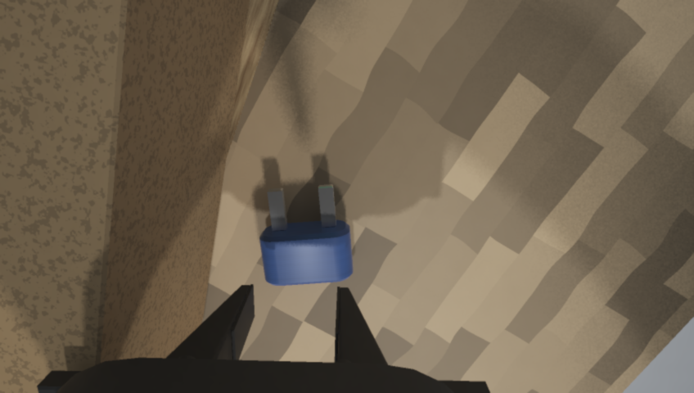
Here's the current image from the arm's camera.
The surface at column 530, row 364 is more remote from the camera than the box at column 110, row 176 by 0.131 m.
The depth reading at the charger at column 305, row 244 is 0.182 m.
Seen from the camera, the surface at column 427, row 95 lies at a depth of 0.185 m.
